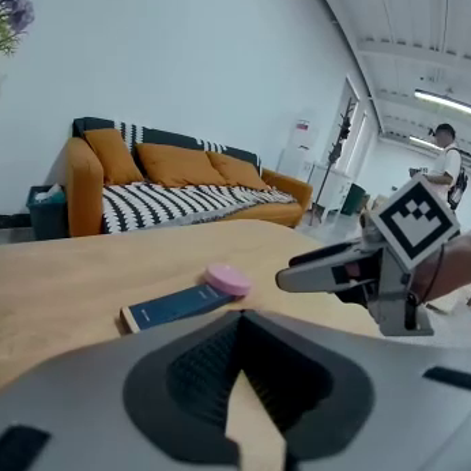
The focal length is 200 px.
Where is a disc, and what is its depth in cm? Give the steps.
Location: (228, 281)
Opposite edges: (206, 268), (249, 291)
Apparent span = √((249 - 206)² + (291 - 268)²) = 49 px
Actual span ≈ 7.7 cm
Depth = focal length × actual span / apparent span = 200 × 7.7 / 49 = 31.4 cm
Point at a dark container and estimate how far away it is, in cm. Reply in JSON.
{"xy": [46, 207], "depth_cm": 67.4}
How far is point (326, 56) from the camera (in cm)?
215.9
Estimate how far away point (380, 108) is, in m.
4.155
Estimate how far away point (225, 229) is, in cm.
57.0
